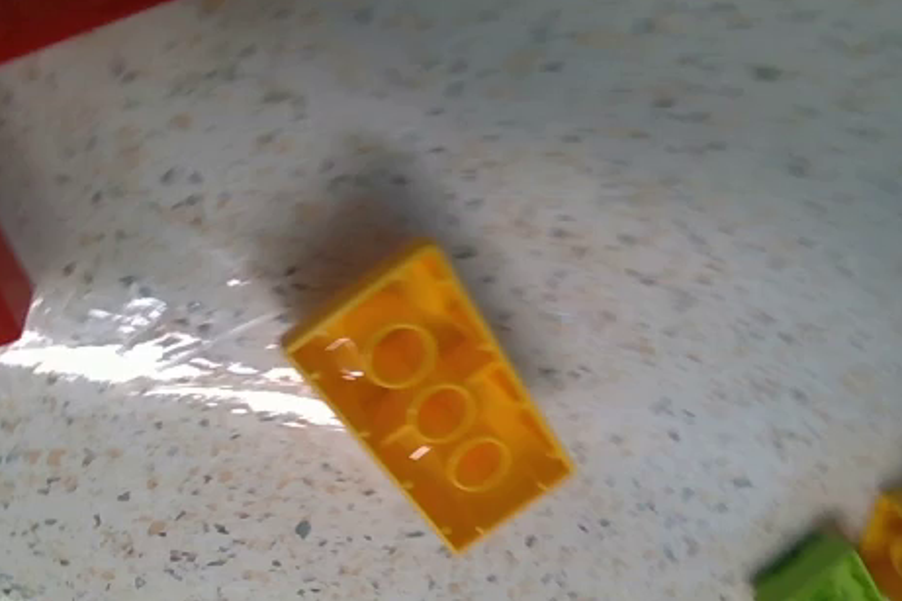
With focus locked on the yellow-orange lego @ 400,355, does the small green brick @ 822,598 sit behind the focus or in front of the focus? Behind the focus
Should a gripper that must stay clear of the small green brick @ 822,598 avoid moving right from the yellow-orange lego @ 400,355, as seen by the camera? Yes
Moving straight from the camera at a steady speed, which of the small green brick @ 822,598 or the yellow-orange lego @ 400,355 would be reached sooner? The yellow-orange lego
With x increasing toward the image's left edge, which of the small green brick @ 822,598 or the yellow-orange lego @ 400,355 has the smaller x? The small green brick
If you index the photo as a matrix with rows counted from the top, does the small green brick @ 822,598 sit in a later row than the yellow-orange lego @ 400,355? Yes
